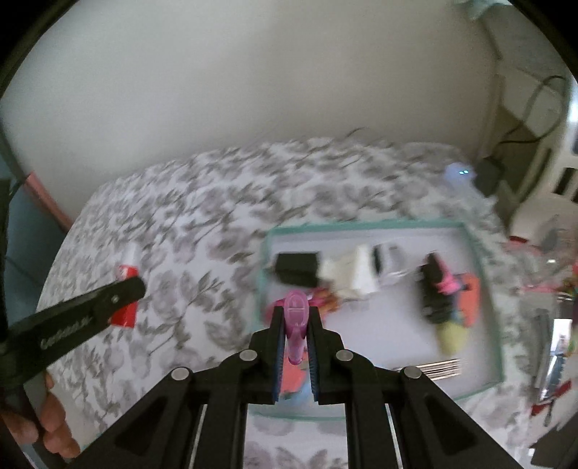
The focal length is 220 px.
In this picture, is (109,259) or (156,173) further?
(156,173)

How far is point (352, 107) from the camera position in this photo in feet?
1.356

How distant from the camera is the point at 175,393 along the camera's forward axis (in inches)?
2.06

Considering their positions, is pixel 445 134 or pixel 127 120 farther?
pixel 127 120

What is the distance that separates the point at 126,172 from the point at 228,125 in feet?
1.562

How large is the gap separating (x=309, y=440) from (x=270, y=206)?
0.341 metres

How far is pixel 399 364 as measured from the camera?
204 millimetres

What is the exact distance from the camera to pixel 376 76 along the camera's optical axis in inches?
13.37

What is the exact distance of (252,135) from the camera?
49.9 cm

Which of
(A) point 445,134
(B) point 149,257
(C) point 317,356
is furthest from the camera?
(A) point 445,134

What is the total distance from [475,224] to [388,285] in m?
0.212

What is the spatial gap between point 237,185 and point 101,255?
15.05 inches

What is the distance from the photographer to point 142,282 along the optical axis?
0.149 metres

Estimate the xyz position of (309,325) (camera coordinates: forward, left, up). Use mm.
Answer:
(101, -8, -34)

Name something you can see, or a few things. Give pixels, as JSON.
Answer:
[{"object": "teal tray", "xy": [486, 278]}]

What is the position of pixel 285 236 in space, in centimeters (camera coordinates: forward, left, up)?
(30.8, 1.0, 2.4)

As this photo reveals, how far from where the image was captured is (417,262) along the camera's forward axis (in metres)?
0.265

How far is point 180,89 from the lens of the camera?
1.294ft
